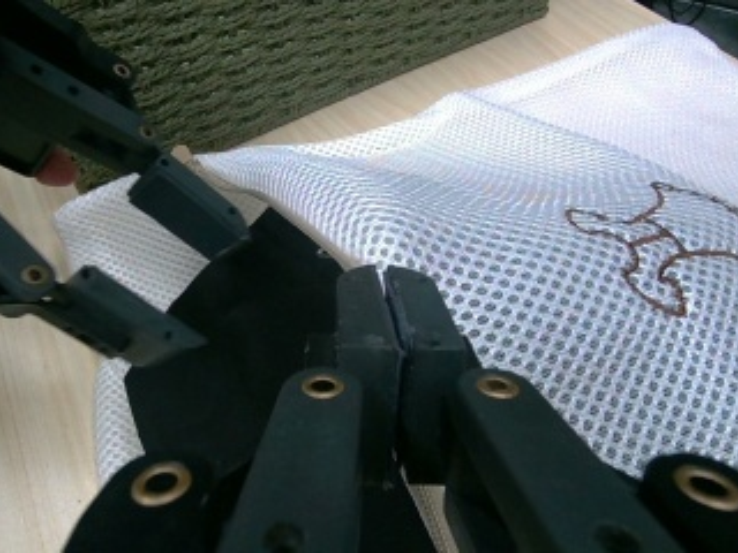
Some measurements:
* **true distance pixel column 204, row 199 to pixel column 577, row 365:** 133 mm
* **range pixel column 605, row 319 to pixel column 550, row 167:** 116 mm
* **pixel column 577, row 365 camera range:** 164 mm
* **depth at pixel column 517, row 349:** 162 mm
